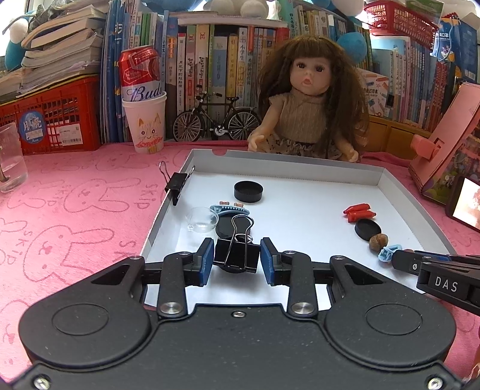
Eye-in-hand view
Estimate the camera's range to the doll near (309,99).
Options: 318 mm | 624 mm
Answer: 318 mm
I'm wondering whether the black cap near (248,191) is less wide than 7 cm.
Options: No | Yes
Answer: Yes
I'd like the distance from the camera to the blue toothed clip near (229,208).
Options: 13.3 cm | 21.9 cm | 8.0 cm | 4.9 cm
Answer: 21.9 cm
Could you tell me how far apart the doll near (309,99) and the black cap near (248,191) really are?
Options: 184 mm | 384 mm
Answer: 184 mm
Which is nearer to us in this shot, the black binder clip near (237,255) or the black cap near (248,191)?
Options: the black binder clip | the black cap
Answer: the black binder clip
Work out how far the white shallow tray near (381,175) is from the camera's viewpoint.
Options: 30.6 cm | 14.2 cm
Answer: 30.6 cm
